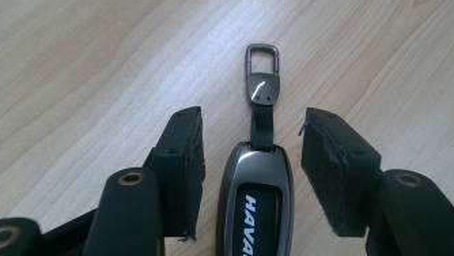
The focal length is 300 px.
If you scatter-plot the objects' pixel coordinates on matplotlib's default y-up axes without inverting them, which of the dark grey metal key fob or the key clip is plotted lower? the key clip
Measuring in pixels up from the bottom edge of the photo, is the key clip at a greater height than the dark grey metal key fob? yes
